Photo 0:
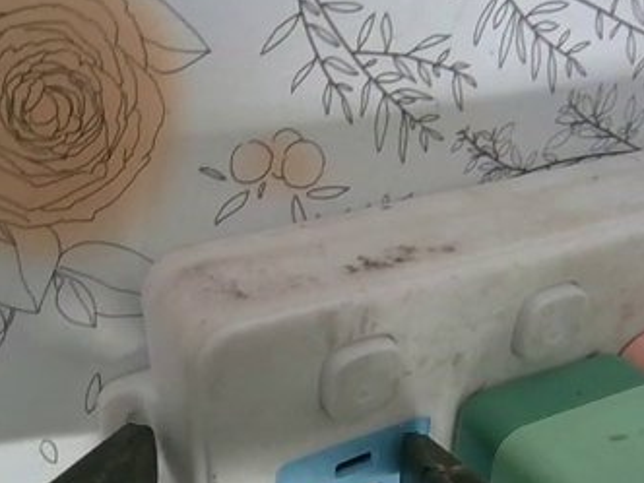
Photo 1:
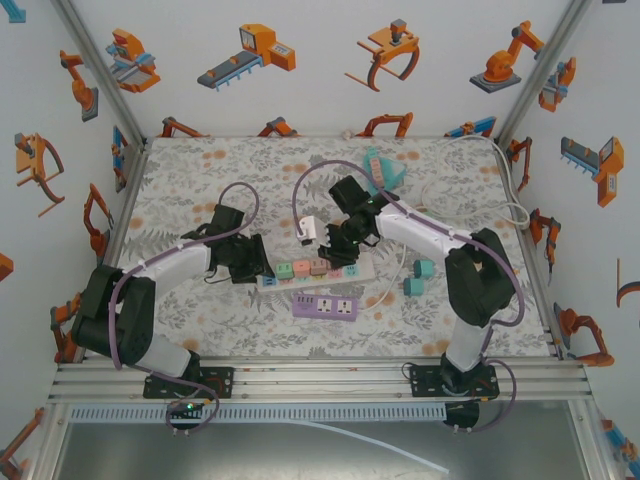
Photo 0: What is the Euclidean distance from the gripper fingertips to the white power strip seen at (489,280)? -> Estimated at 0.051 metres.
